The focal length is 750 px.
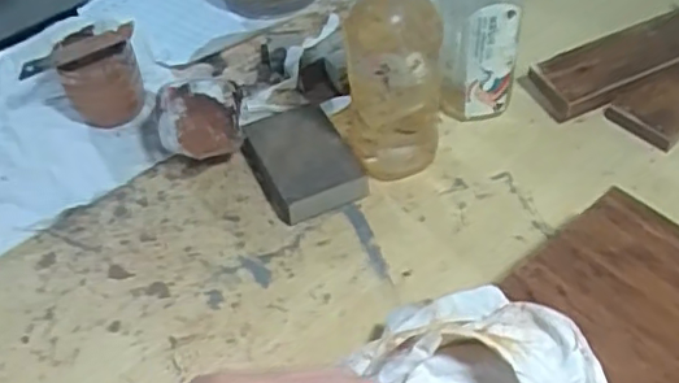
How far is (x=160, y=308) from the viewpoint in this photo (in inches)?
21.78

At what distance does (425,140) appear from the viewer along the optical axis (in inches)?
23.31

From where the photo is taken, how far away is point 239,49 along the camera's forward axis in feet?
2.473

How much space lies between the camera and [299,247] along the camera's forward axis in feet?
1.902

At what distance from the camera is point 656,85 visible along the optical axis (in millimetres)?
651

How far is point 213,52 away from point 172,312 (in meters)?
0.302

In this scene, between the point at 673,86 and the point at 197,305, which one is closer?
the point at 197,305

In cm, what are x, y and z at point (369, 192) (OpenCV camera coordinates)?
(2.4, 0.1, 60.2)

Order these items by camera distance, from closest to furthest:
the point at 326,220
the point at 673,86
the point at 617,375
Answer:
the point at 617,375 → the point at 326,220 → the point at 673,86

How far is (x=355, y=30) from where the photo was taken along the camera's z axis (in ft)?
1.725

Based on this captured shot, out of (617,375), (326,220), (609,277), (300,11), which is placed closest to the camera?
(617,375)

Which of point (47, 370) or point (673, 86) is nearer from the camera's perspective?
point (47, 370)

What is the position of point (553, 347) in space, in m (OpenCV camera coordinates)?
(0.116, 0.084, 0.404)

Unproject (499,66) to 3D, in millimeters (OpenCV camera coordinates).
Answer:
(131, -103, 610)

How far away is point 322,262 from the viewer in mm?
570

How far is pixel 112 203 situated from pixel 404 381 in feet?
1.066

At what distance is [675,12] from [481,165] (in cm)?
26.7

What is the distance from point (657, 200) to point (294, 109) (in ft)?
1.016

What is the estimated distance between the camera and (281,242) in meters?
0.583

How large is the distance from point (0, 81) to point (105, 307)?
0.944 ft

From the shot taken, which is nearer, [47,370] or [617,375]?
[617,375]

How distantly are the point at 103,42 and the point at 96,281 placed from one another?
0.715 feet

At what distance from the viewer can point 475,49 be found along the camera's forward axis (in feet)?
1.936
